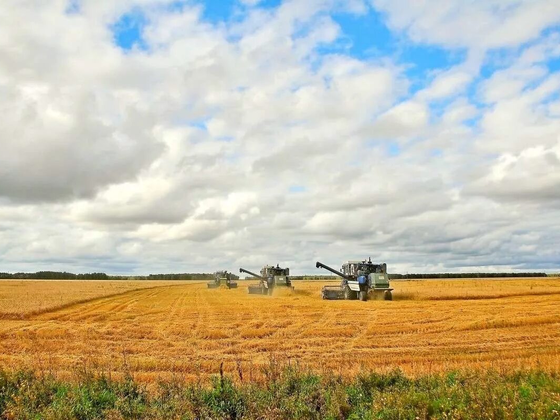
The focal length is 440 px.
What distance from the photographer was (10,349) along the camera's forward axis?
17.3m

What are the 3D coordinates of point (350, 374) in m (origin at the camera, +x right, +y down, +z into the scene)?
(1.85, 4.31, 11.40)

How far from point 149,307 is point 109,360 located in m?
21.2

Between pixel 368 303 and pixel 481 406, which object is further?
pixel 368 303

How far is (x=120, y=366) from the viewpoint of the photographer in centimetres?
1354

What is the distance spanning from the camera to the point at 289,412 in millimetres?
7914

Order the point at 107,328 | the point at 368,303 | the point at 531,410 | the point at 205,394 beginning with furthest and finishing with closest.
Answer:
the point at 368,303
the point at 107,328
the point at 205,394
the point at 531,410

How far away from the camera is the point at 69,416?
7938 mm

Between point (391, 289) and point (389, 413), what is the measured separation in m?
35.7

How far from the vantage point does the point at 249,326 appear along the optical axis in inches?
866

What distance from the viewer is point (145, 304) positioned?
130 feet

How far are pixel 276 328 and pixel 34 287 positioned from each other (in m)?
73.4

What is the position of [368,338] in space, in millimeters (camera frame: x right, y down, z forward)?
(3780, 5502, 18592)

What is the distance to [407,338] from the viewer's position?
60.6 ft

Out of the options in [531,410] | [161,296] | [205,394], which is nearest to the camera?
[531,410]

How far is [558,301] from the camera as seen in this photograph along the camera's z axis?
34.7 m

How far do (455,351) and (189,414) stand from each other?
1131cm

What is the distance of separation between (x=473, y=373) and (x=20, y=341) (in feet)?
59.3

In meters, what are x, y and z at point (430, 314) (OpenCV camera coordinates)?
(8.97, 6.23, 25.97)

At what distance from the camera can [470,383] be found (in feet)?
30.2

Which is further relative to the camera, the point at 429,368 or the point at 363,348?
the point at 363,348

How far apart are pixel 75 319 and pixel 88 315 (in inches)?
73.6
